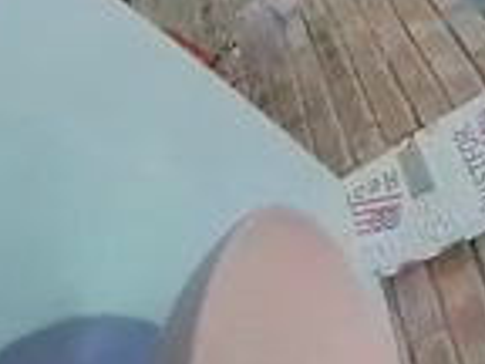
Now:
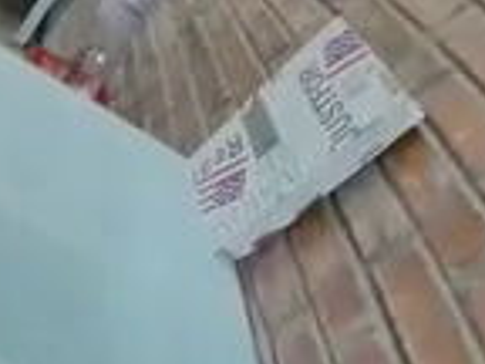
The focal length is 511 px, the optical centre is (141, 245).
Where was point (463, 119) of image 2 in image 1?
out of view
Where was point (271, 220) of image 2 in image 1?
[420, 252]
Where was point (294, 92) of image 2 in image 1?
[449, 148]
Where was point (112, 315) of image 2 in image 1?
hidden
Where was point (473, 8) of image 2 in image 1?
out of view
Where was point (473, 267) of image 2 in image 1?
out of view
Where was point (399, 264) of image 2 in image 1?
out of view
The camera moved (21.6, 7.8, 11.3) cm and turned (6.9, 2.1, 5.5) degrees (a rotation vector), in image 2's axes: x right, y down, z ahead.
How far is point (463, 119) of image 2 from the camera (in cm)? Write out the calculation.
Same point in image 1: out of view, so can't triangulate
Depth by eye: about 41.8 cm
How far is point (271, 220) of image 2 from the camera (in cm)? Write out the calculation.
Same point in image 1: (420, 252)
Lens distortion: too large to triangulate
Depth by eye: about 53.7 cm
